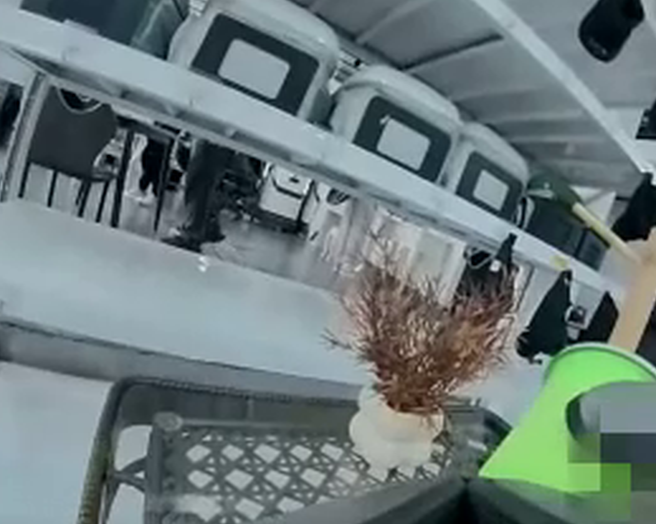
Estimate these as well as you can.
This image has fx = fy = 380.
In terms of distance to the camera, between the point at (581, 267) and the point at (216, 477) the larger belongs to the point at (581, 267).
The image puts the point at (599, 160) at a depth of 1.077 meters.
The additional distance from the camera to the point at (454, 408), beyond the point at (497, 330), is 0.270 meters.
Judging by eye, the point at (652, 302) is 0.202 meters from the camera.
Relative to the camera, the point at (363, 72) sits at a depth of 0.808 meters.
